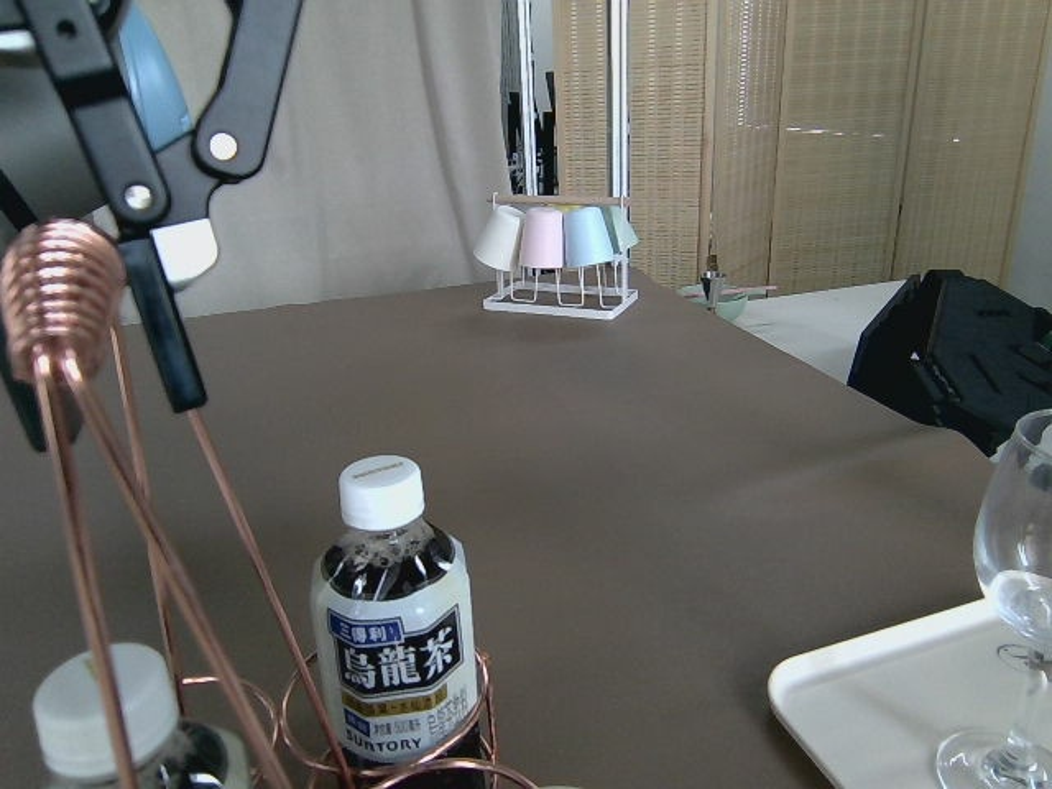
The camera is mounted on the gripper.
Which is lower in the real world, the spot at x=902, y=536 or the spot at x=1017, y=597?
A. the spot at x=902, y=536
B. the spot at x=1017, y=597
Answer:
A
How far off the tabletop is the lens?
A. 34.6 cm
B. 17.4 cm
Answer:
A
